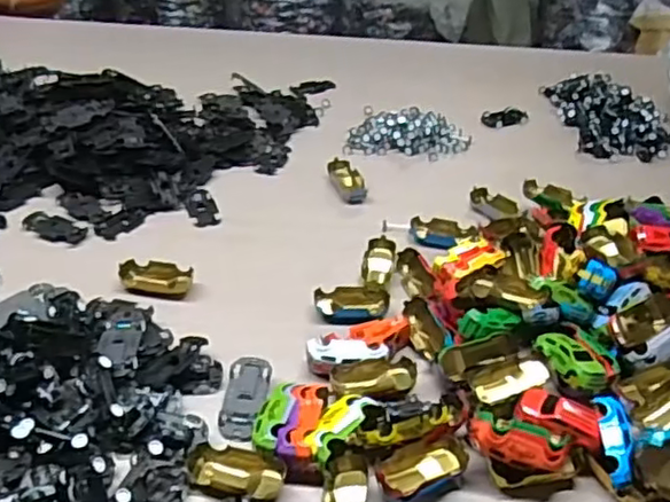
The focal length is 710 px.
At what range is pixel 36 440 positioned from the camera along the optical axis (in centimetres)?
45.6

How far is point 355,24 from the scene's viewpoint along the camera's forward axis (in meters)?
2.244

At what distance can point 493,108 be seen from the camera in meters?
0.944

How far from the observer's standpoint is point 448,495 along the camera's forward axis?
47.6 centimetres

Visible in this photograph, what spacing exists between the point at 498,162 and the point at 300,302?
0.348m

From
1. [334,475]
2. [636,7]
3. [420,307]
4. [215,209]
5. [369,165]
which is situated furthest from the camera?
[636,7]

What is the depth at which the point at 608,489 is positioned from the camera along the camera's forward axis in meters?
0.483

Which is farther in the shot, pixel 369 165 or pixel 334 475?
pixel 369 165

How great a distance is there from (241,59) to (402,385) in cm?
67.2

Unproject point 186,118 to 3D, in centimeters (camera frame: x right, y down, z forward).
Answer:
(-18.2, -16.2, 87.4)

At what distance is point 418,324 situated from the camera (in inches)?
23.65

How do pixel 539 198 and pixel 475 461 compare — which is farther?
pixel 539 198

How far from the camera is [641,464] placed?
46.7cm

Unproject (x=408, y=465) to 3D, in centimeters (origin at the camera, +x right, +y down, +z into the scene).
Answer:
(5.0, 14.6, 48.5)

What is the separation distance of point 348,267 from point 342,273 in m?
0.011

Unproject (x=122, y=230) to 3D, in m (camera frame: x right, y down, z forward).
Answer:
(-0.207, -0.019, 0.693)

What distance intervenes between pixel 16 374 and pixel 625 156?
2.325ft

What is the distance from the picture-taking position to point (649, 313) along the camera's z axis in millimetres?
592

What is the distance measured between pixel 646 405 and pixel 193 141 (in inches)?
20.85

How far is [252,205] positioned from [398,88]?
339mm

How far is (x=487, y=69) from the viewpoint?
3.354 ft

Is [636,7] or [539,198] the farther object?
[636,7]

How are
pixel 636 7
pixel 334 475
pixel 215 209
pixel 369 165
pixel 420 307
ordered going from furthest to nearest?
pixel 636 7 > pixel 369 165 > pixel 215 209 > pixel 420 307 > pixel 334 475
